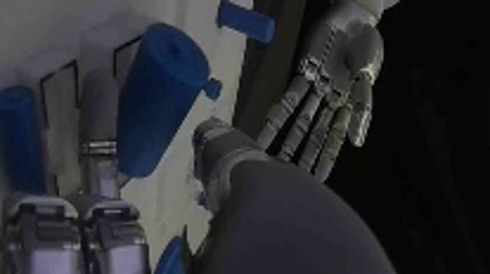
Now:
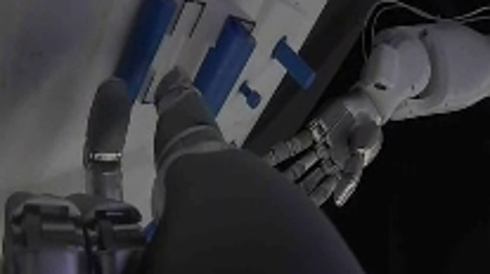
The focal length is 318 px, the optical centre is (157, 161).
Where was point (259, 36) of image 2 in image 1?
[190, 24]
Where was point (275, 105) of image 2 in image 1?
[254, 59]
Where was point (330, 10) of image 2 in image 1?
out of view
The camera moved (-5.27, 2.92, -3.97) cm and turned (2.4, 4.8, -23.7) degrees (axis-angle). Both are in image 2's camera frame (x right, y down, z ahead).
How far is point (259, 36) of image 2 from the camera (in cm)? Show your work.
Match in image 1: (190, 24)
Lens distortion: too large to triangulate
Estimated depth: about 24.5 cm
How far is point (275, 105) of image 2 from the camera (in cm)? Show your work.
Match in image 1: (254, 59)
Lens distortion: too large to triangulate
Estimated depth: about 44.8 cm
